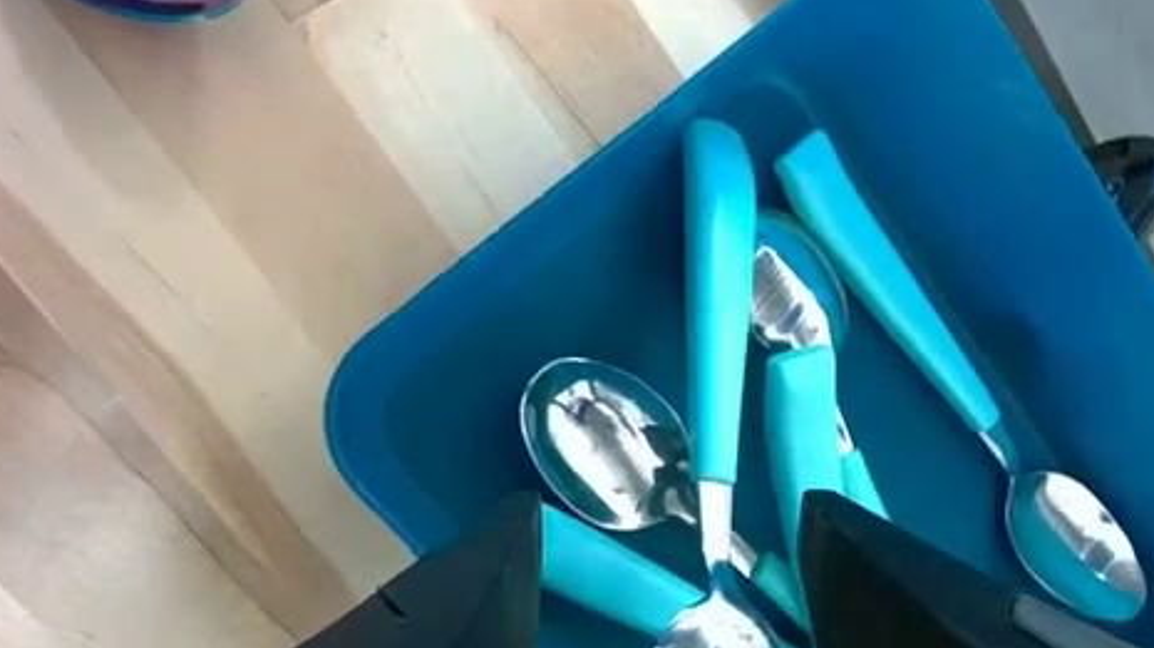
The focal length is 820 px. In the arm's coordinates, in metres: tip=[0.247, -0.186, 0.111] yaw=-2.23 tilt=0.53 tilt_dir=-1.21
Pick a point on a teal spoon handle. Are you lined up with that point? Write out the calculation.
Teal spoon handle: at (830, 207)
Going straight down, the gripper lands at: (528, 500)
Error right in the image: about 0.084 m
Error up in the image: about 0.084 m
Image right, in the arm's axes = (cos(yaw), sin(yaw)) = (cos(-2.23), sin(-2.23)) = (-0.612, -0.790)
Image up, in the arm's axes = (-sin(yaw), cos(yaw)) = (0.790, -0.612)
Move = error right * image right + error up * image up = 0.084 * (-0.612, -0.790) + 0.084 * (0.790, -0.612) = (0.015, -0.118) m
New position = tip + move = (0.247, -0.186) + (0.015, -0.118) = (0.262, -0.304) m
Length of the move = sqrt(0.015^2 + (-0.118)^2) = 0.119 m
Lined up (within 0.02 m)? 0.119 >= 0.02, so no
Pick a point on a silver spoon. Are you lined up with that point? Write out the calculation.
Silver spoon: at (599, 425)
Going straight down, the gripper lands at: (528, 500)
Error right in the image: about 0.013 m
Error up in the image: about 0.019 m
Image right, in the arm's axes = (cos(yaw), sin(yaw)) = (cos(-2.23), sin(-2.23)) = (-0.612, -0.790)
Image up, in the arm's axes = (-sin(yaw), cos(yaw)) = (0.790, -0.612)
Move = error right * image right + error up * image up = 0.013 * (-0.612, -0.790) + 0.019 * (0.790, -0.612) = (0.007, -0.022) m
New position = tip + move = (0.247, -0.186) + (0.007, -0.022) = (0.254, -0.208) m
Length of the move = sqrt(0.007^2 + (-0.022)^2) = 0.023 m
Lined up (within 0.02 m)? 0.023 >= 0.02, so no
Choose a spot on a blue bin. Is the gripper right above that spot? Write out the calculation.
Blue bin: at (879, 63)
Going straight down, the gripper lands at: (528, 500)
Error right in the image: about 0.093 m
Error up in the image: about 0.124 m
Image right, in the arm's axes = (cos(yaw), sin(yaw)) = (cos(-2.23), sin(-2.23)) = (-0.612, -0.790)
Image up, in the arm's axes = (-sin(yaw), cos(yaw)) = (0.790, -0.612)
Move = error right * image right + error up * image up = 0.093 * (-0.612, -0.790) + 0.124 * (0.790, -0.612) = (0.041, -0.149) m
New position = tip + move = (0.247, -0.186) + (0.041, -0.149) = (0.288, -0.335) m
Length of the move = sqrt(0.041^2 + (-0.149)^2) = 0.155 m
Lined up (within 0.02 m)? 0.155 >= 0.02, so no
